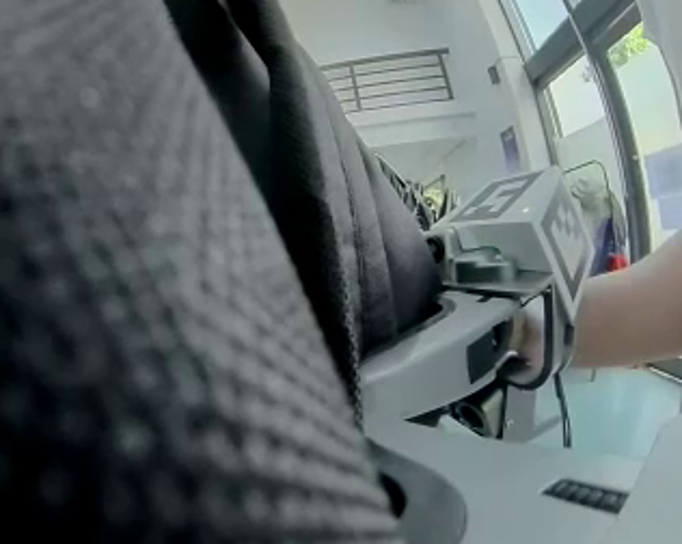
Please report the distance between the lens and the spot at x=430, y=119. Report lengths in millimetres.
4073 millimetres
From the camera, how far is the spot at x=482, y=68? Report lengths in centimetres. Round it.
338 centimetres
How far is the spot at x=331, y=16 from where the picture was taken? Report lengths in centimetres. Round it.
378 centimetres
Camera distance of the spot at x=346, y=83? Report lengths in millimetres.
4017 millimetres
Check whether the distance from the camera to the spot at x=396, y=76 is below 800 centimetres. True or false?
True
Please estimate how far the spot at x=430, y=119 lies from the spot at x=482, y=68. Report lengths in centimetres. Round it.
90 centimetres
